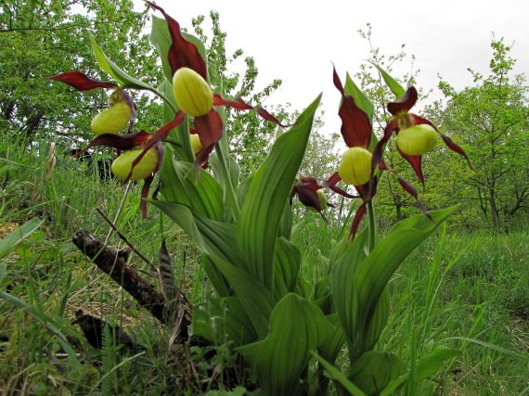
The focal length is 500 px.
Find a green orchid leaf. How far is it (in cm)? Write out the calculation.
Location: (272, 197)
Endpoints: (250, 273), (320, 95)
Size in pixels = sqrt((320 - 250)^2 + (273 - 95)^2) = 191 px
Physical size ≈ 10.4 cm
Distance from the camera = focal length * physical size / size in pixels = 500 * 10.4 / 191 = 27.2 cm
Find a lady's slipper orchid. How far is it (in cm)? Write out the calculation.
Location: (354, 155)
Endpoints: (334, 70), (353, 236)
Size in pixels = sqrt((353 - 334)^2 + (236 - 70)^2) = 167 px
Physical size ≈ 9.1 cm
Distance from the camera = focal length * physical size / size in pixels = 500 * 9.1 / 167 = 27.2 cm
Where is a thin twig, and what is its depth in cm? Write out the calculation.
Location: (126, 240)
Endpoints: (96, 209), (157, 272)
Size in pixels = sqrt((157 - 96)^2 + (272 - 209)^2) = 88 px
Physical size ≈ 5.8 cm
Distance from the camera = focal length * physical size / size in pixels = 500 * 5.8 / 88 = 33.0 cm
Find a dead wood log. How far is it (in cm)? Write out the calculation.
Location: (123, 275)
Endpoints: (76, 233), (186, 331)
Size in pixels = sqrt((186 - 76)^2 + (331 - 233)^2) = 147 px
Physical size ≈ 9.4 cm
Distance from the camera = focal length * physical size / size in pixels = 500 * 9.4 / 147 = 32.0 cm
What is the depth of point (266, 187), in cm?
27.0
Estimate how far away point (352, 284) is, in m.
0.284
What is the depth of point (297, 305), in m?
0.253
